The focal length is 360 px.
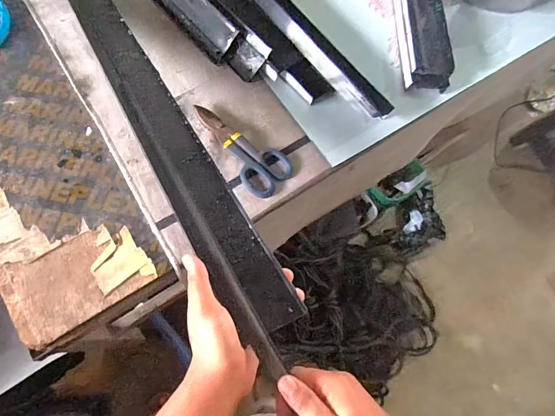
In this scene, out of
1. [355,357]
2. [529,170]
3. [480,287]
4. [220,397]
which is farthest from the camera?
[529,170]

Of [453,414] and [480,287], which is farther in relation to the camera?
[480,287]

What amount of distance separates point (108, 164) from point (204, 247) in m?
0.297

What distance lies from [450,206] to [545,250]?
0.503m

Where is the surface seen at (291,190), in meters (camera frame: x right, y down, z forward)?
(0.020, -0.029, 0.590)

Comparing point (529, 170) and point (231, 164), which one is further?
point (529, 170)

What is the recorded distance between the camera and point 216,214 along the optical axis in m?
0.403

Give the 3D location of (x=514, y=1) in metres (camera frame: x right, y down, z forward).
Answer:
(0.461, -0.405, 0.754)

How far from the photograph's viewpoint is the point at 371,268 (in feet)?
4.517

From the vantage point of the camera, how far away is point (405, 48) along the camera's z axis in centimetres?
69.1

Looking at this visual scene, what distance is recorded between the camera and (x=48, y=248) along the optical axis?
19.85 inches

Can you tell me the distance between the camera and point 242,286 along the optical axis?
14.23 inches

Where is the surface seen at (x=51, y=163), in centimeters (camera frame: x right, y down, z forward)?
(-36.7, -7.2, 55.2)

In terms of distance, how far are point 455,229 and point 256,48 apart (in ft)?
4.125

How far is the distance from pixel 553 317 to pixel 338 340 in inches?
34.42

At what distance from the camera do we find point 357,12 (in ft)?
2.435

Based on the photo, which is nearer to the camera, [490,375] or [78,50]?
[78,50]

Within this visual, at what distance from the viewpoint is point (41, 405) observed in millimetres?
948

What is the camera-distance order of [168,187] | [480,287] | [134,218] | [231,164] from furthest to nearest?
1. [480,287]
2. [231,164]
3. [134,218]
4. [168,187]

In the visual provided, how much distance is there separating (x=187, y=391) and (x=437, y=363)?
1.343 m

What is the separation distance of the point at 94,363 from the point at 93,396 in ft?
0.325

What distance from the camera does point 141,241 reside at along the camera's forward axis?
52.5cm

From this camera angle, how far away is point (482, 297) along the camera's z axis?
1.525 metres
